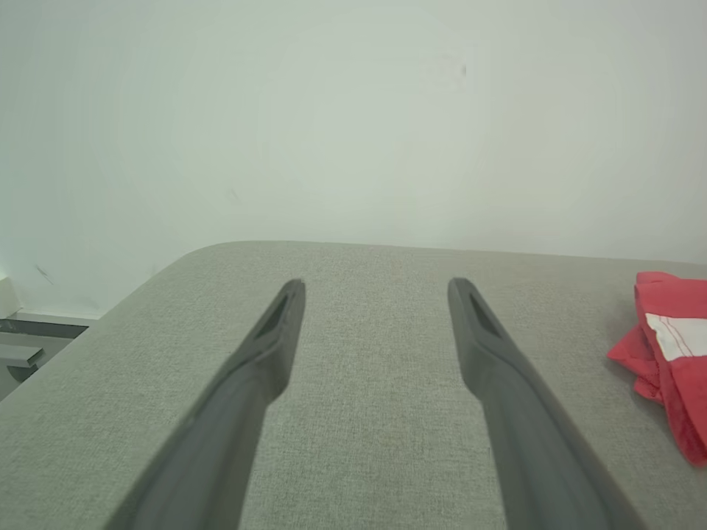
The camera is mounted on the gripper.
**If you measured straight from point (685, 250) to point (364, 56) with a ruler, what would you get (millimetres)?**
About 689 millimetres.

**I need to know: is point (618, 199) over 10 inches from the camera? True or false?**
true

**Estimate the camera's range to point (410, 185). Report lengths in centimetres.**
It's 64.3 centimetres away.

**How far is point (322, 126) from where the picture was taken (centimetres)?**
Around 62.3 centimetres.

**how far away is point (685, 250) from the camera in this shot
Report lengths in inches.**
Depth: 25.0 inches.

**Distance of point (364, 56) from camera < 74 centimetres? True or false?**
true

